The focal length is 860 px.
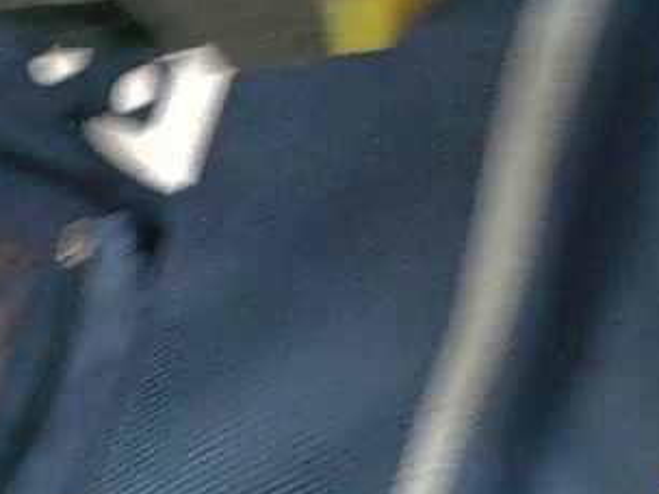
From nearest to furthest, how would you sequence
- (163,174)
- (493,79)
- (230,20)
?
(230,20) < (493,79) < (163,174)

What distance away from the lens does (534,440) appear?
0.544 ft

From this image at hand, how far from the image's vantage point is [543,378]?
0.167 metres

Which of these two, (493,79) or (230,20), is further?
(493,79)

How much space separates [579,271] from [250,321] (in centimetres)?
9.1

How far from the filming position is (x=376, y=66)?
0.213 m

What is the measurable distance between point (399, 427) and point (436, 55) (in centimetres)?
8.7

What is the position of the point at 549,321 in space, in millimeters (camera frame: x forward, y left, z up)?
(168, -44, -15)

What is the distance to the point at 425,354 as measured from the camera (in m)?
0.185

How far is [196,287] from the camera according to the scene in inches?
9.41

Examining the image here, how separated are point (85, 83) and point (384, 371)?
0.539ft

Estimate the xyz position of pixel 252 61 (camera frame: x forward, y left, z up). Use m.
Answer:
(0.176, 0.016, 0.038)

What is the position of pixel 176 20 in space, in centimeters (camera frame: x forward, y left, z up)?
(15.2, 2.7, 4.0)

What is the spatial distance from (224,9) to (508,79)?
7.0 centimetres

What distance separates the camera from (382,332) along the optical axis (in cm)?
19.4

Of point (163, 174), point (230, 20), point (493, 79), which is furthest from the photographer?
point (163, 174)

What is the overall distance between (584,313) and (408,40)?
0.083 metres

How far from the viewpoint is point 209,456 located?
0.220m

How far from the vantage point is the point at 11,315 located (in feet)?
0.991

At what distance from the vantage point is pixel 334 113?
0.219 metres

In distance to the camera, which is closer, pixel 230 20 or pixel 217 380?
pixel 230 20

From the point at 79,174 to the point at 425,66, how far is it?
5.53 inches
